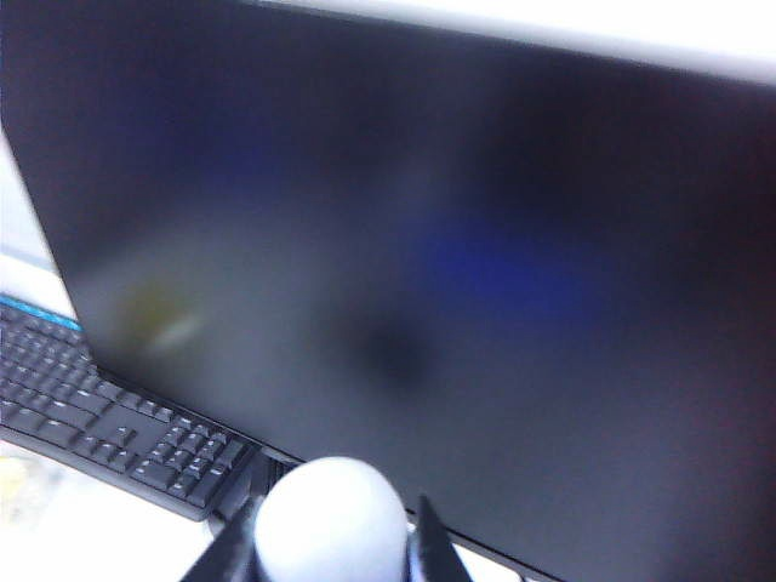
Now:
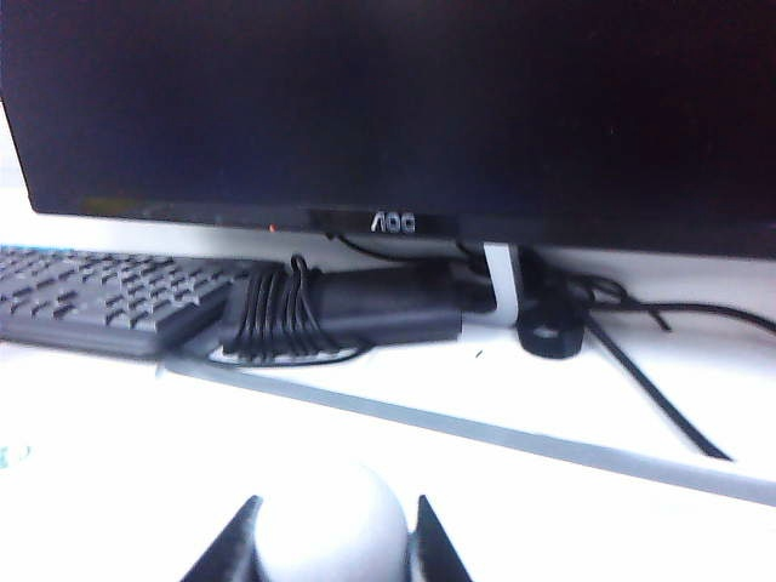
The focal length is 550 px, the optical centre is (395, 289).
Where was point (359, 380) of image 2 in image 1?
hidden
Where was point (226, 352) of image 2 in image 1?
hidden
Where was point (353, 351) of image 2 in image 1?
hidden
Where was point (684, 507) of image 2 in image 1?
out of view
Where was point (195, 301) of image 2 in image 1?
[229, 465]
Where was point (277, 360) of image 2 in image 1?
hidden
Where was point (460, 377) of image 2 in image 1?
hidden
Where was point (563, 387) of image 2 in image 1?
out of view
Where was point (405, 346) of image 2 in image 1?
hidden
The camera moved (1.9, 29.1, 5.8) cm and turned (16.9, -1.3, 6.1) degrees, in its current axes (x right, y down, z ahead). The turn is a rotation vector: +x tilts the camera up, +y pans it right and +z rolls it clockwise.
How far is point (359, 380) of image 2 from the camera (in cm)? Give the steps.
Match in image 1: hidden, so can't triangulate
Depth: about 30.6 cm
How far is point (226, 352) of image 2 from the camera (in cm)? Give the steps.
Match in image 1: hidden, so can't triangulate
Depth: about 32.6 cm
